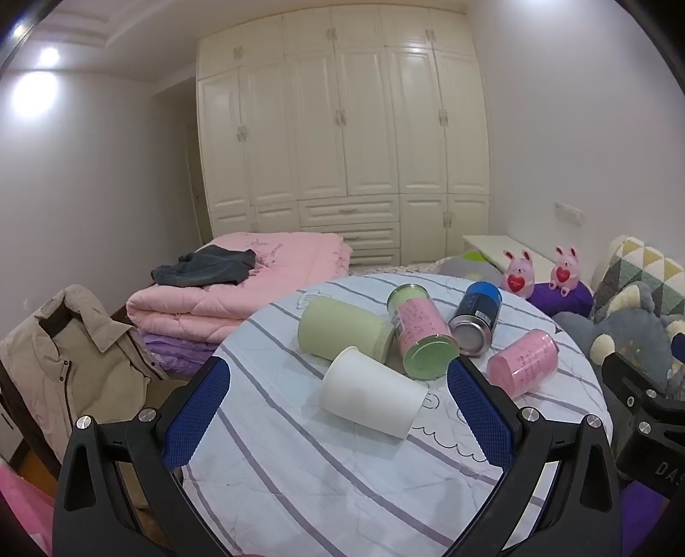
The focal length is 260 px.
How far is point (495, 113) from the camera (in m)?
1.39
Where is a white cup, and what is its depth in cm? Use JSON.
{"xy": [362, 391], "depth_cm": 20.6}
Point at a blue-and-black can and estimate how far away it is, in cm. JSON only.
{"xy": [472, 325], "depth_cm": 28.1}
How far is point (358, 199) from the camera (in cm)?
190.9
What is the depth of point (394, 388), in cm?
20.4
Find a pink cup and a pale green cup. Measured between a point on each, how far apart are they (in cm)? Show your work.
Pink cup: pixel (529, 362), depth ≈ 20.2 cm
Pale green cup: pixel (332, 325), depth ≈ 29.8 cm
Offset across the image ≈ 19.9 cm
Depth offset = 29.8 - 20.2 = 9.6 cm
Total distance = sqrt(offset across the image^2 + depth offset^2) = sqrt(19.9^2 + 9.6^2) = 22.1 cm
